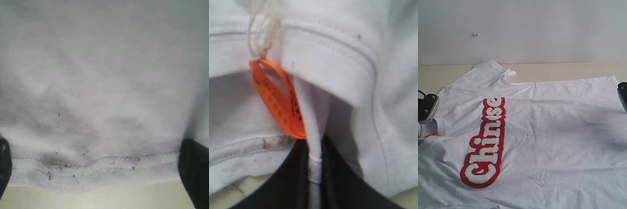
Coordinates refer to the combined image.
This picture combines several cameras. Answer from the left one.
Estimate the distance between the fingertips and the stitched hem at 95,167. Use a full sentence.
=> From the end effector fingertips to the stitched hem at 95,167 it is 0.009 m.
